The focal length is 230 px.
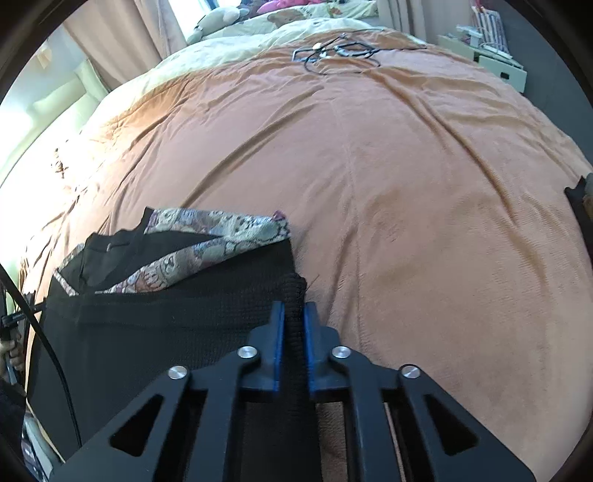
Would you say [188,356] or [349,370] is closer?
[349,370]

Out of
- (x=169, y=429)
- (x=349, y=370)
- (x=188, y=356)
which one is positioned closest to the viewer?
(x=169, y=429)

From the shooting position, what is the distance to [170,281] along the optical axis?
0.17m

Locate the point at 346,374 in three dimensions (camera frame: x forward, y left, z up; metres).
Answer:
(0.071, -0.017, -0.041)

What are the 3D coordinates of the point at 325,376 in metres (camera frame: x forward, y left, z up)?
(0.073, -0.010, -0.043)

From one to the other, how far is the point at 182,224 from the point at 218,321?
105mm

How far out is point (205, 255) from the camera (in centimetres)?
16.7

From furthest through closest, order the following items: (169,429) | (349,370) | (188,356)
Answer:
(188,356) > (349,370) > (169,429)

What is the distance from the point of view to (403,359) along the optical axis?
0.376 ft

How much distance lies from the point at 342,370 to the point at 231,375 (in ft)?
0.12

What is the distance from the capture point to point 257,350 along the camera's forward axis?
0.08m

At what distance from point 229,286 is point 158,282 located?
0.220ft

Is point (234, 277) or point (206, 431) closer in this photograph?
point (206, 431)

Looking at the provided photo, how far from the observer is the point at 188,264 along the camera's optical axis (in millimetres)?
167

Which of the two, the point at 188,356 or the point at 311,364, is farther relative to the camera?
the point at 188,356

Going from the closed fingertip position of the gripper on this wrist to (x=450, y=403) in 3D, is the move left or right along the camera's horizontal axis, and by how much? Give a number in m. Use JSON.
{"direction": "right", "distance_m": 0.045}

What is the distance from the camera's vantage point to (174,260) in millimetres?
168

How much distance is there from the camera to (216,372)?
6.8 cm

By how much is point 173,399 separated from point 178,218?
18.3cm

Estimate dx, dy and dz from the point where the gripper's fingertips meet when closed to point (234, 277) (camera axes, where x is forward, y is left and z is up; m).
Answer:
(0.030, 0.044, 0.019)

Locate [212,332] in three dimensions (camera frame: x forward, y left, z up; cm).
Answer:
(13.7, 5.3, -5.1)

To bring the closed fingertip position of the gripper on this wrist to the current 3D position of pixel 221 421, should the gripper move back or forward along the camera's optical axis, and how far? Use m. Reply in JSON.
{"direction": "back", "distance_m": 0.081}

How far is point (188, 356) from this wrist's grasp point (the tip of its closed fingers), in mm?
77

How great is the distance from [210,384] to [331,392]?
0.04 m

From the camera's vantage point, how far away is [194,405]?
61mm

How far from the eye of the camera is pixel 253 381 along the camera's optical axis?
0.228 feet

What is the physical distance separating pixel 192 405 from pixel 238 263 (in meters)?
0.11
